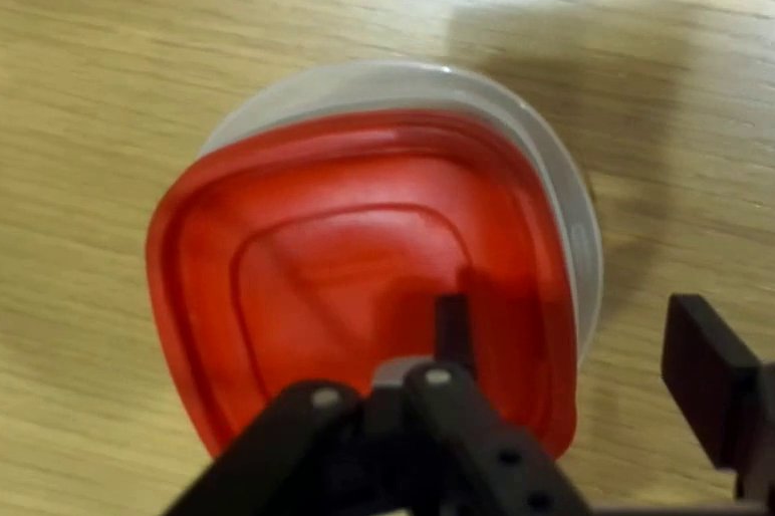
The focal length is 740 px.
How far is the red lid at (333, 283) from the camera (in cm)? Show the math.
True size ≈ 11.1 cm
Edge pixels: (150, 283), (568, 283)
Size in the image = 568 - 150 = 418 px
Depth = focal length · true size / size in the image = 740 · 11.1 / 418 = 19.7 cm
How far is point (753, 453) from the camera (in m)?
0.117
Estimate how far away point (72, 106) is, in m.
0.278
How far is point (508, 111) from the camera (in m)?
0.192
